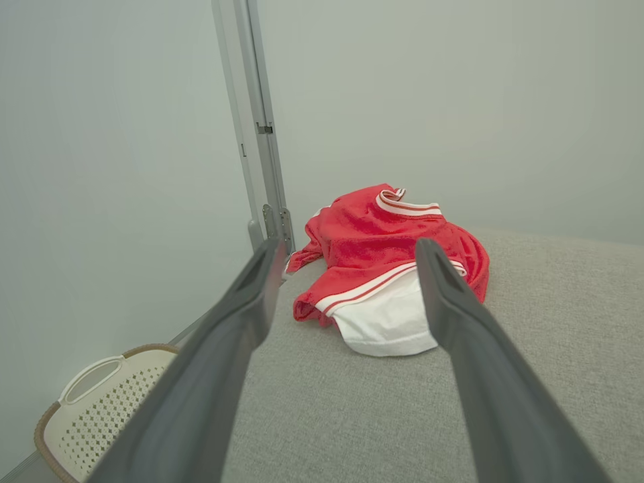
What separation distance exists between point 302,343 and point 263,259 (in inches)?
10.06

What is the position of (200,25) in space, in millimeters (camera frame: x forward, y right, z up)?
(712, -269, 479)

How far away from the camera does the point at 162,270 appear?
0.732 meters

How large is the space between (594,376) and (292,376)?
249 millimetres

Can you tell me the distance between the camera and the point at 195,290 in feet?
2.679

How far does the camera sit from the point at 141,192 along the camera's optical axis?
0.663m

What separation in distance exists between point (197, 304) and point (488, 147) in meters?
0.789

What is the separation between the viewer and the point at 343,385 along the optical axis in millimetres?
281

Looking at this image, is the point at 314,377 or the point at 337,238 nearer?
the point at 314,377

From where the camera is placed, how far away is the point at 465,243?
0.375 metres

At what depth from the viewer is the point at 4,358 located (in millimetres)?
515

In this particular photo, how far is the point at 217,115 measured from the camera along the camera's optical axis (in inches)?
31.07

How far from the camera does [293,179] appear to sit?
100.1 cm

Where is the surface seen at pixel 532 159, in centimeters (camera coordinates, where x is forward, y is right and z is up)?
(69.5, 47.2, 18.5)

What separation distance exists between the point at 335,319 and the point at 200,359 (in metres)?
0.256

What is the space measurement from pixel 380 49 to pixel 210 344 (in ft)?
2.727

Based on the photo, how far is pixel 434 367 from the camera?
0.921ft

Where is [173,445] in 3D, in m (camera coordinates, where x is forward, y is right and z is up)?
(0.056, -0.025, -0.034)

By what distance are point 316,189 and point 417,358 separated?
0.742 metres

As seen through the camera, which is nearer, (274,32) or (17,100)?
(17,100)

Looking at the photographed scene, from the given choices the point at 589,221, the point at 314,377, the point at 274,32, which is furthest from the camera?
the point at 274,32

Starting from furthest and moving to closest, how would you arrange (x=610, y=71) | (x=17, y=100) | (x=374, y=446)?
(x=610, y=71), (x=17, y=100), (x=374, y=446)

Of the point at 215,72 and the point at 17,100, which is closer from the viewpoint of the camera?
the point at 17,100
